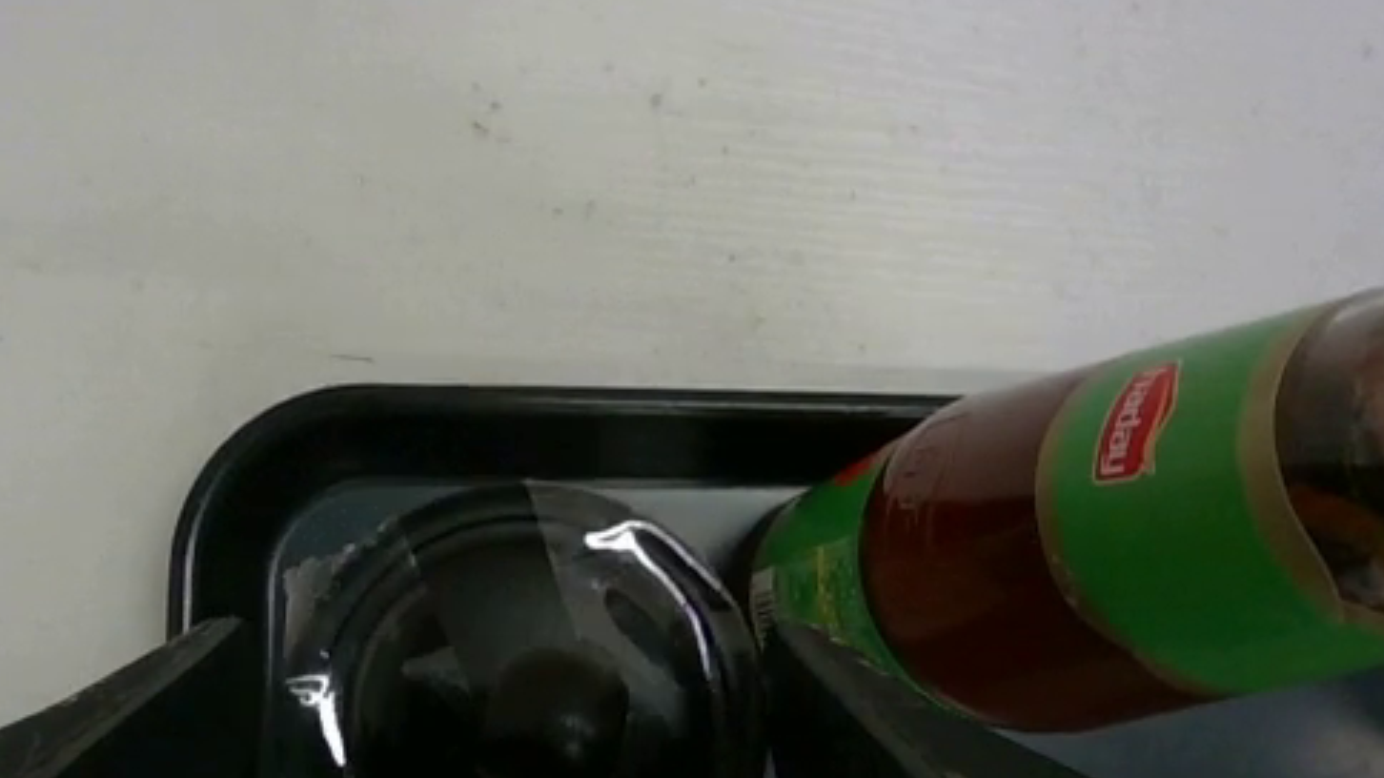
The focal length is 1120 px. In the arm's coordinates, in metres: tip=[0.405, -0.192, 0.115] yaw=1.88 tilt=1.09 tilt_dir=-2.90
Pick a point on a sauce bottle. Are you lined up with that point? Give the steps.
Sauce bottle: at (1231, 510)
Spot straight below the gripper: (503, 649)
Gap right in the image ~ 0.066 m
Gap up in the image ~ 0.008 m
Image right, in the arm's axes = (cos(yaw), sin(yaw)) = (cos(1.88), sin(1.88)) = (-0.304, 0.953)
Image up, in the arm's axes = (-sin(yaw), cos(yaw)) = (-0.953, -0.304)
Move = gap right * image right + gap up * image up = 0.066 * (-0.304, 0.953) + 0.008 * (-0.953, -0.304) = (-0.028, 0.060) m
Target = tip + move = (0.405, -0.192) + (-0.028, 0.060) = (0.377, -0.132) m
Distance to move = sqrt((-0.028)**2 + 0.060**2) = 0.066 m
Lined up (within 0.02 m)? 0.066 >= 0.02, so no
